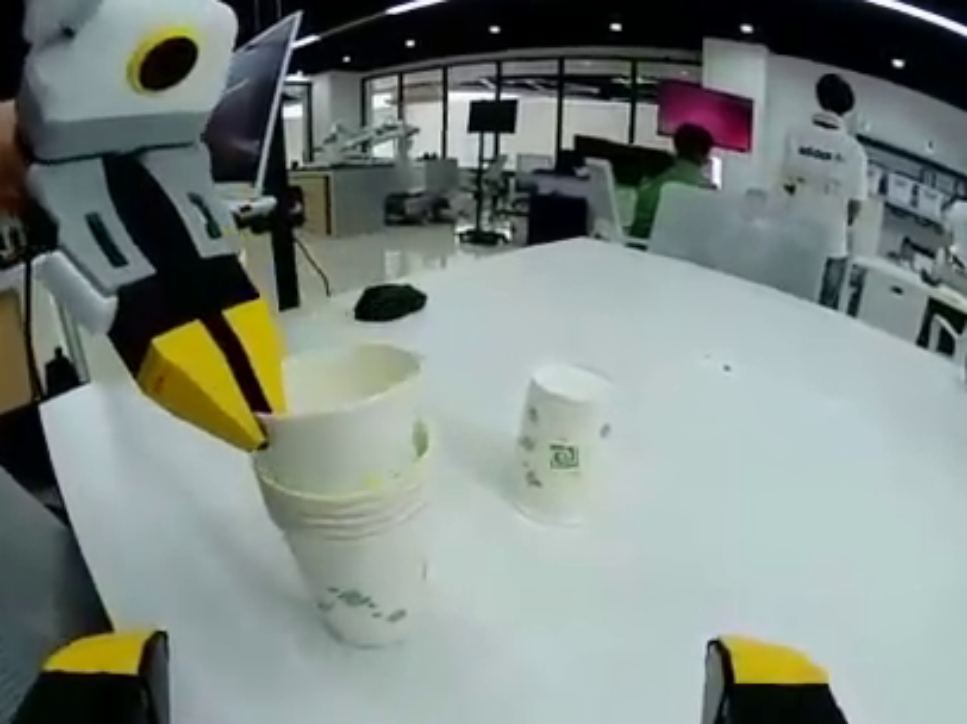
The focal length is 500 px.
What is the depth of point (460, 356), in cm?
53.3
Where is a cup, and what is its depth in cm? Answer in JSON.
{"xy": [565, 417], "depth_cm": 28.1}
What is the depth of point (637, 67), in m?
4.399
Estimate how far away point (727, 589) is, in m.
0.247
